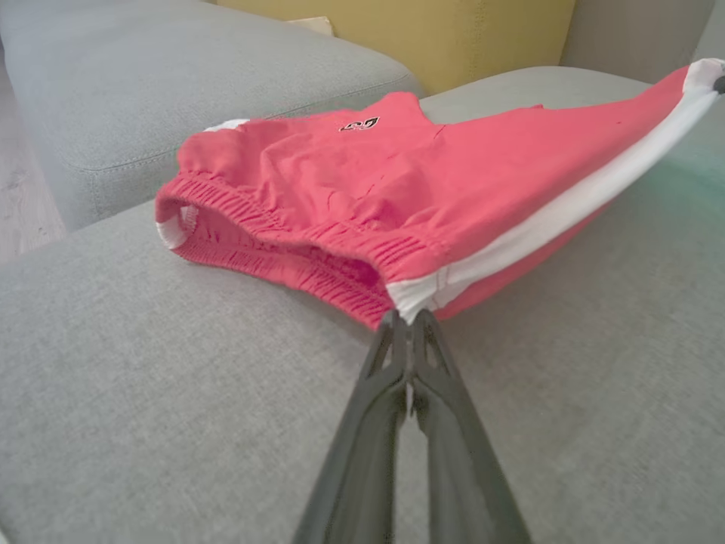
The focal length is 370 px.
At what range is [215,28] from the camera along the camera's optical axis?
2.535ft

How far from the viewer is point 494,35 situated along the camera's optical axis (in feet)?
1.98

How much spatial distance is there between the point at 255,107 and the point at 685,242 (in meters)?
0.50

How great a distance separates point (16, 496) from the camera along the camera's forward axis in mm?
138

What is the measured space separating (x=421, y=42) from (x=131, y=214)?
0.60 meters

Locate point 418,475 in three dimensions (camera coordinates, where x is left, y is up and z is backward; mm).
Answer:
(-20, -73, -127)

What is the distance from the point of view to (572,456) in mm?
130

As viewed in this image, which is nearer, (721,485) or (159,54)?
(721,485)

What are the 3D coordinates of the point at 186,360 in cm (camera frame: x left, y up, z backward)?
(7.9, -4.1, -17.5)

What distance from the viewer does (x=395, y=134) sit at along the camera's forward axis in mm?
305

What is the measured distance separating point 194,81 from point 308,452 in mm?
563

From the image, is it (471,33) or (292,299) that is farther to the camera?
(471,33)

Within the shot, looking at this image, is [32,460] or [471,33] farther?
[471,33]

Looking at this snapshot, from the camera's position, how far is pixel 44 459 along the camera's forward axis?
0.487ft

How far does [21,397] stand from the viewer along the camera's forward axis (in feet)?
0.56

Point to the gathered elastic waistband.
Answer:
(286,249)

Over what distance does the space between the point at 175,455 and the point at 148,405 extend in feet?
0.09

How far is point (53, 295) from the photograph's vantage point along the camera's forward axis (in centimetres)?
22.4
